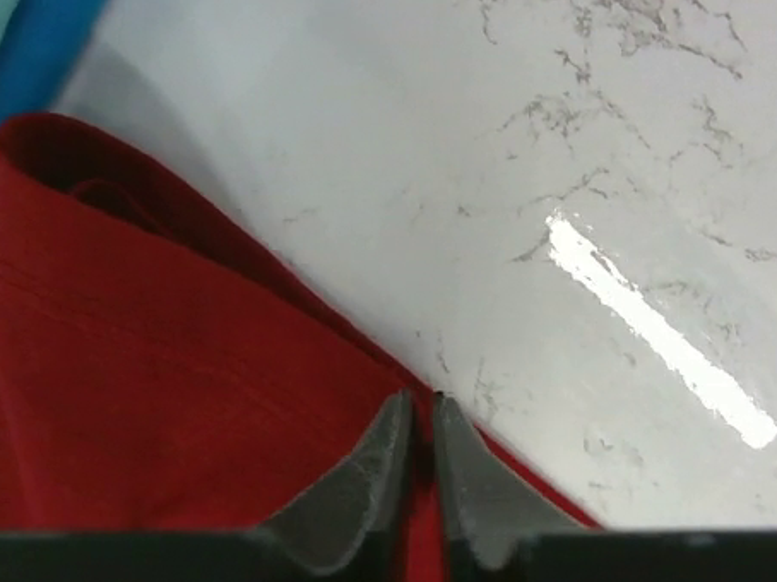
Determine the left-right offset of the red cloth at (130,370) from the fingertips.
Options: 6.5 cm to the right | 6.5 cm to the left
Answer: 6.5 cm to the left
